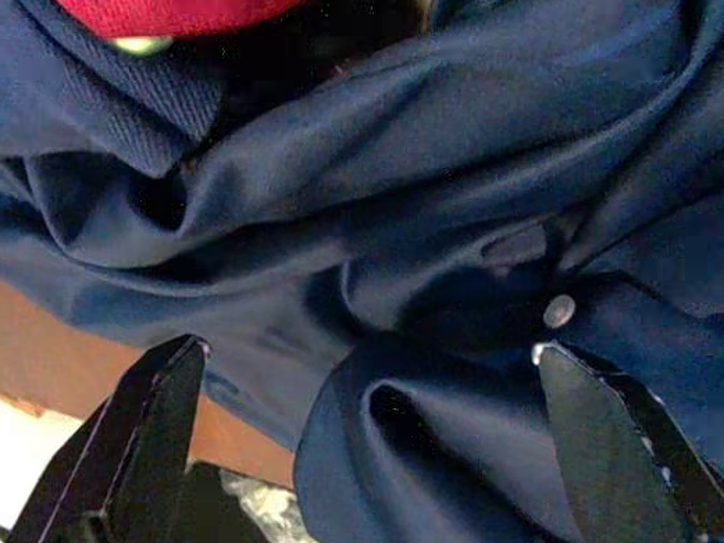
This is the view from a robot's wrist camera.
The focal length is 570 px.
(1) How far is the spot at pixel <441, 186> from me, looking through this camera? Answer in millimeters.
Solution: About 134 mm from the camera.
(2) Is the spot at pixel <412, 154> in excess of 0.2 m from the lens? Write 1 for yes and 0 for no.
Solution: 0
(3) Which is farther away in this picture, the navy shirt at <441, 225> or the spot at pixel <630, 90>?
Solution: That would be the navy shirt at <441, 225>.
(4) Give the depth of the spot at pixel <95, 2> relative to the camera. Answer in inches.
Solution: About 3.3 in.
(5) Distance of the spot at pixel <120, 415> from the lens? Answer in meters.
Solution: 0.078 m from the camera.
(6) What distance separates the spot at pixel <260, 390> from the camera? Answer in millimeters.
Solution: About 271 mm from the camera.
